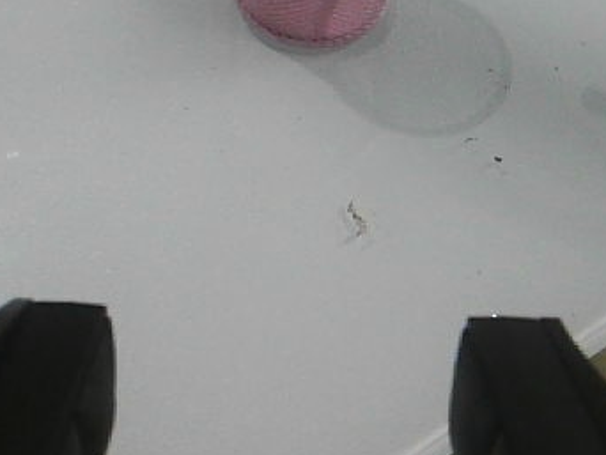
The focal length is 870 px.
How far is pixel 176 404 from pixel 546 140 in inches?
8.29

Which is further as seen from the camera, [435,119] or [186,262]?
[435,119]

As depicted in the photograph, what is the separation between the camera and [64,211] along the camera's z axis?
1.248 feet

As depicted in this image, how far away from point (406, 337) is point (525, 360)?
0.261 metres

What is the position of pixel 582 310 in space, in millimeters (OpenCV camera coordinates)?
(118, 35, 376)

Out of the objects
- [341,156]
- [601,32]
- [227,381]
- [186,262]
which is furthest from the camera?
[601,32]

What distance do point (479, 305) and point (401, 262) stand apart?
1.46 inches

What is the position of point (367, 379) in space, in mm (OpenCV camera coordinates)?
(26, 61, 355)

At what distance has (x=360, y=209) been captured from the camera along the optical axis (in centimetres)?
39.1

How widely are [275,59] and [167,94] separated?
0.186 ft

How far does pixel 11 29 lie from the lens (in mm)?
424

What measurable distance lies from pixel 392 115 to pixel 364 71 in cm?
2.9

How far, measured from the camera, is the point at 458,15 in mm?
449

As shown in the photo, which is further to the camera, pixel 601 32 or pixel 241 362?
pixel 601 32

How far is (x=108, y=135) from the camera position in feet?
1.313

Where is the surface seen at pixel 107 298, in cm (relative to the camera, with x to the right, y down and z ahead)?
(-8.1, 2.9, 36.4)

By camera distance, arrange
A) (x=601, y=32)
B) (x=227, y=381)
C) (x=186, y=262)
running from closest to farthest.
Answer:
(x=227, y=381) → (x=186, y=262) → (x=601, y=32)

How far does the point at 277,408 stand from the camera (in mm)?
348

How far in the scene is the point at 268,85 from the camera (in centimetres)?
41.9

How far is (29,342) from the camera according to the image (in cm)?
10.5

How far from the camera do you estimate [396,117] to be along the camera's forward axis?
1.364ft

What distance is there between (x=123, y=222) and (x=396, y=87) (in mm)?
147
